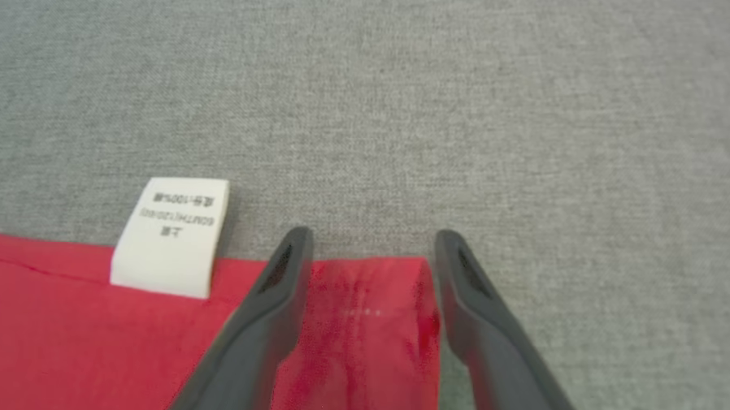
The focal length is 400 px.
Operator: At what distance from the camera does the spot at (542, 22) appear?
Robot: 5.4 inches
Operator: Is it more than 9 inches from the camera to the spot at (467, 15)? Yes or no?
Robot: no
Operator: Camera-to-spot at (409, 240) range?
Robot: 4.4 inches
